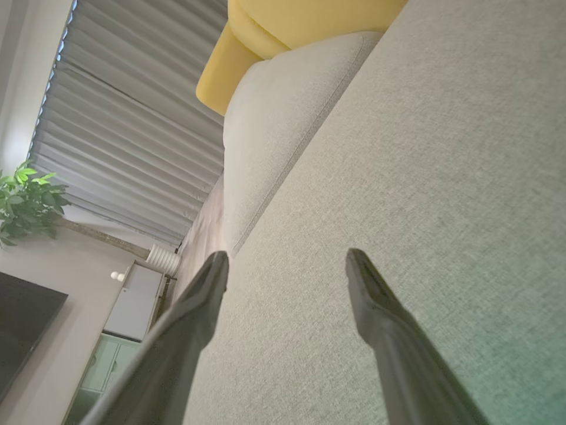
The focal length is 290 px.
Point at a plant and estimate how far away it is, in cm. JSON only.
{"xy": [26, 202], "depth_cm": 278.3}
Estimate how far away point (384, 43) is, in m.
0.339
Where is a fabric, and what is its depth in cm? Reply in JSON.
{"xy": [291, 86], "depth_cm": 67.0}
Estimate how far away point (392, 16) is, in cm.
49.4
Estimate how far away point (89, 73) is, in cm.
304.3
